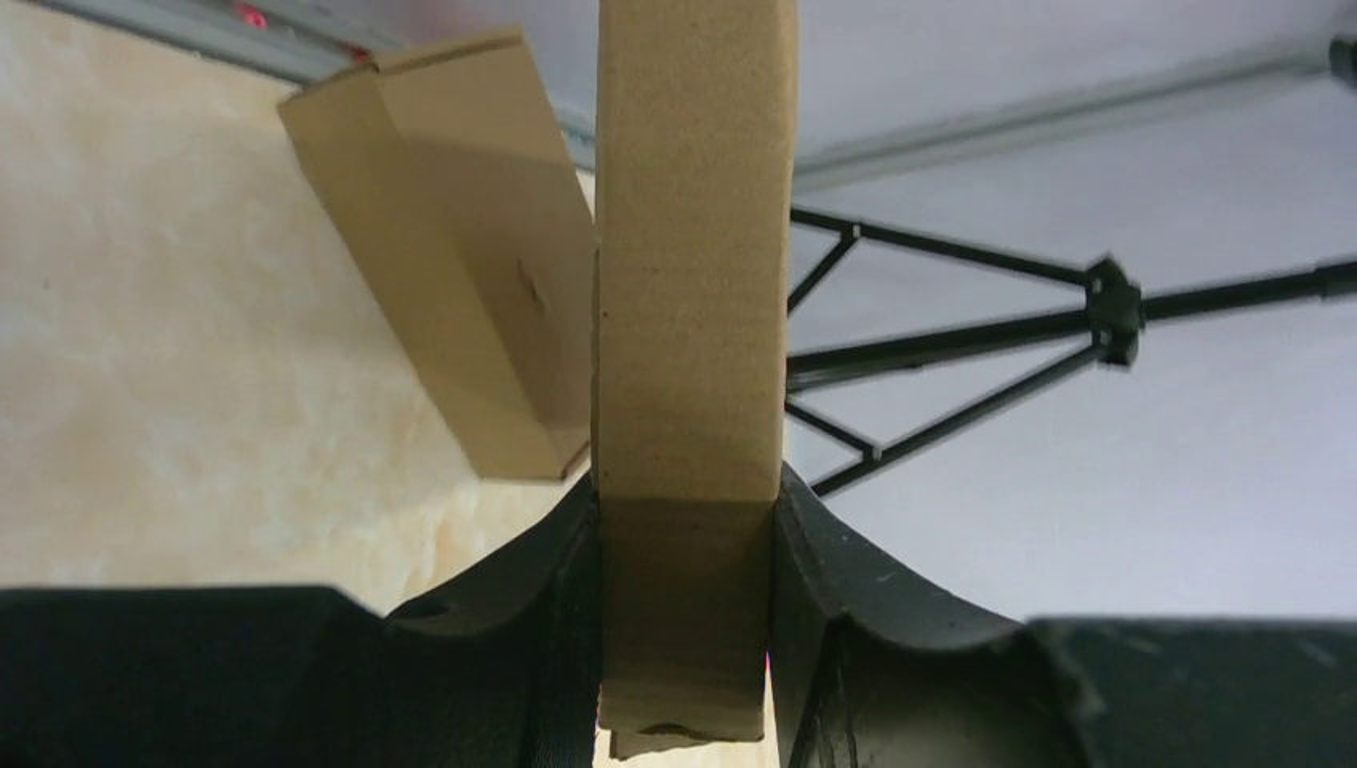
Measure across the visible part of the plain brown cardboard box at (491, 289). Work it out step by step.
Real span ~ 17.6 cm
Endpoints: (393, 54), (567, 470)
Apparent span = sqrt((567 - 393)**2 + (470 - 54)**2) = 451 px
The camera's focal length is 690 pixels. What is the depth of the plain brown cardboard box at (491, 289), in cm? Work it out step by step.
Depth = focal length * real span / apparent span = 690 * 17.6 / 451 = 26.9 cm
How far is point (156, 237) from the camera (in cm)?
22.0
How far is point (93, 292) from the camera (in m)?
0.205
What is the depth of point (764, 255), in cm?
11.0
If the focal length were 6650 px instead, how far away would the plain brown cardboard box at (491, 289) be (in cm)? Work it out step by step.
Depth = focal length * real span / apparent span = 6650 * 17.6 / 451 = 259.5 cm
